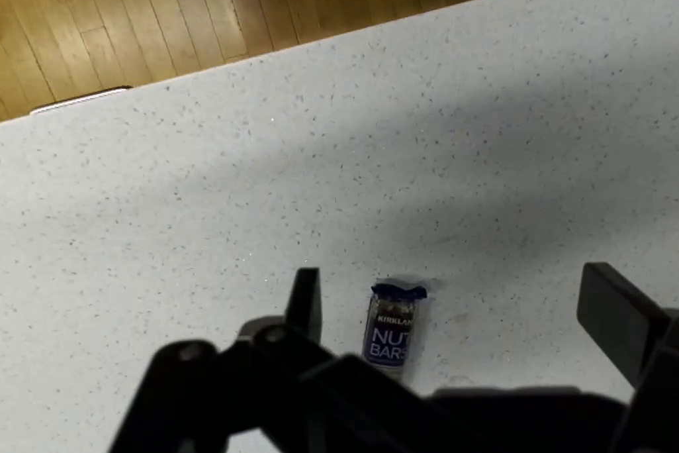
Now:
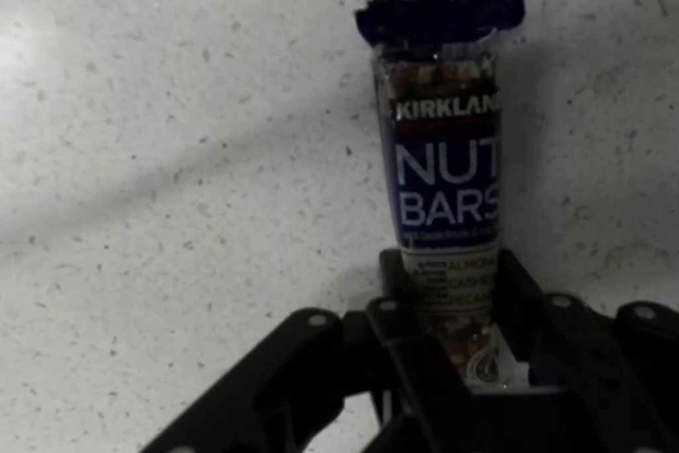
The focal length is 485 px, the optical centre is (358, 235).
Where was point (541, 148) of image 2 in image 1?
[432, 335]
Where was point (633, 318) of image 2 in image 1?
on the gripper
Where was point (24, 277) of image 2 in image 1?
hidden
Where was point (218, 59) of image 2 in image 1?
hidden
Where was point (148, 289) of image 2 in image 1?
hidden
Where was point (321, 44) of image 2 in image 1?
[361, 285]
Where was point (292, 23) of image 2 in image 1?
[352, 277]
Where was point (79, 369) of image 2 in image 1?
hidden
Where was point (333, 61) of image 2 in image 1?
[364, 292]
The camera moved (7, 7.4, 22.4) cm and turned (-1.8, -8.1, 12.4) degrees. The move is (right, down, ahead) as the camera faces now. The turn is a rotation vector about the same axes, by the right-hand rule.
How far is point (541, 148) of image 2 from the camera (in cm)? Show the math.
In image 1: (432, 335)
Lens distortion: small
Corrected for the turn = (432, 335) rotated by (1.8, 8.1, -12.4) degrees = (522, 296)
Parallax in y = 296 − 148 = 148 px
Pixels from centre = 296 − 235 = 61 px
Depth = (focal length × move down − pixels from centre × move ahead) ÷ parallax = (485 × 7.4 − 61 × 22.4) ÷ 148 = (3589 − 1366.4) ÷ 148 = 2222.6 ÷ 148 = 15.0 cm
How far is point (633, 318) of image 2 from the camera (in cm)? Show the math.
In image 1: it moves with the camera, so can't triangulate
Depth ≈ 11.8 cm
